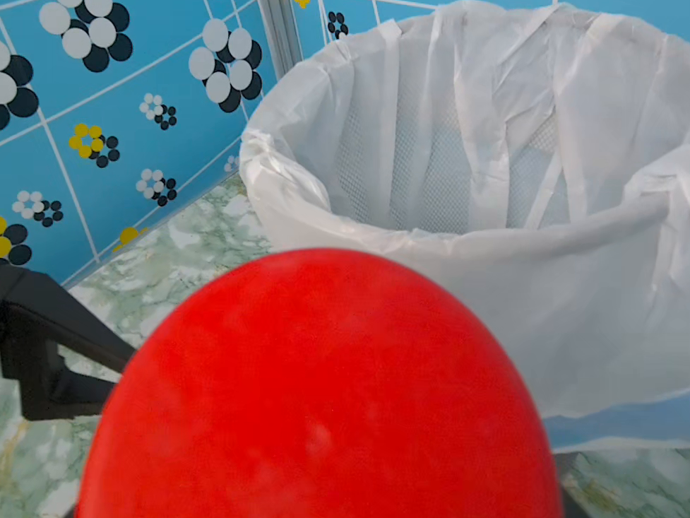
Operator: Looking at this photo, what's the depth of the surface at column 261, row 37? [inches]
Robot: roughly 30.2 inches
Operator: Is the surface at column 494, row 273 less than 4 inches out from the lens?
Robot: no
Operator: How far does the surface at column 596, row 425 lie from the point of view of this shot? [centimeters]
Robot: roughly 18.0 centimeters
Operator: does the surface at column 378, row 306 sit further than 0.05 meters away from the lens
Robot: yes
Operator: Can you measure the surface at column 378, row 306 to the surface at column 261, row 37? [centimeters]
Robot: roughly 79.0 centimeters
